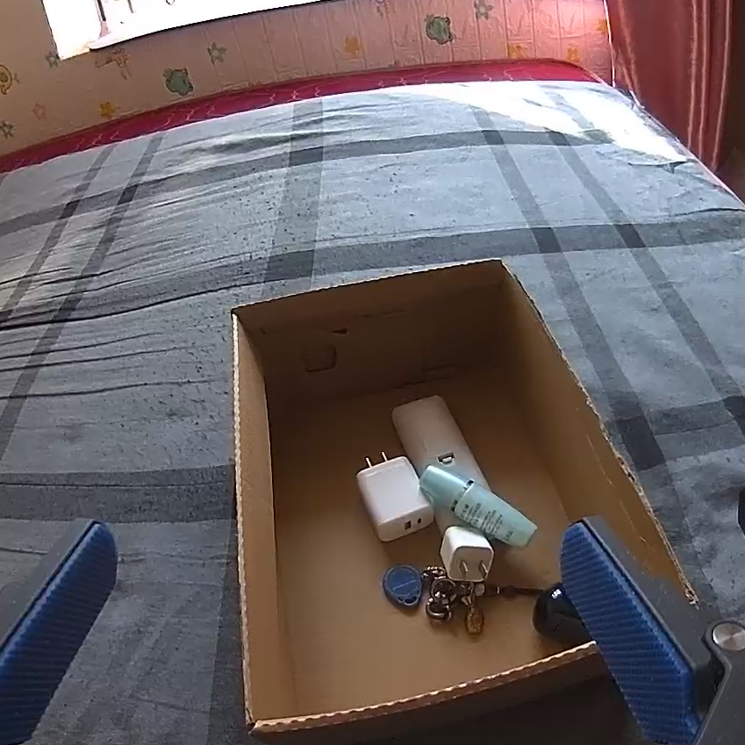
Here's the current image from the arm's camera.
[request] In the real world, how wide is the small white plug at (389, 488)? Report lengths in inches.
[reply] ~1.6 inches
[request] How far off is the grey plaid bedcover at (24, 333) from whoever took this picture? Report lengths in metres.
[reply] ~0.630 metres
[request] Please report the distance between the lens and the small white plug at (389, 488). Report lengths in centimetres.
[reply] ~37.5 centimetres
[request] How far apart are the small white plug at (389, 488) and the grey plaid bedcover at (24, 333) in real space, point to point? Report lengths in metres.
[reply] ~0.531 metres
